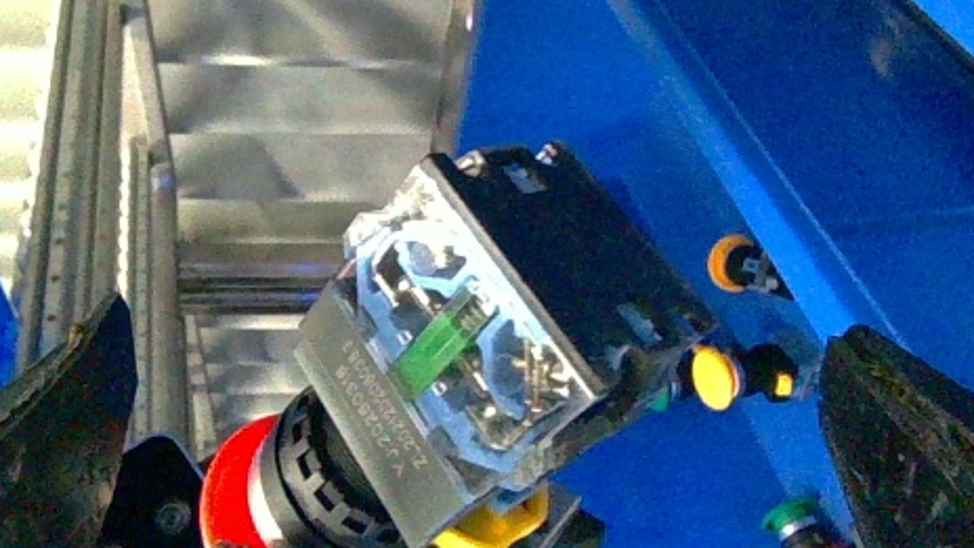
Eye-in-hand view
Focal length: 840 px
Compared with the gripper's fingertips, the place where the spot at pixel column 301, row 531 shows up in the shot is lower.
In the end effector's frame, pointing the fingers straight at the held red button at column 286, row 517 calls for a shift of 3 centimetres left and 9 centimetres down.
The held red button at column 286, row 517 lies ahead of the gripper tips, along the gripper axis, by 4 centimetres.
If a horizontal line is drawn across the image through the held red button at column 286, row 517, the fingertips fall above it.
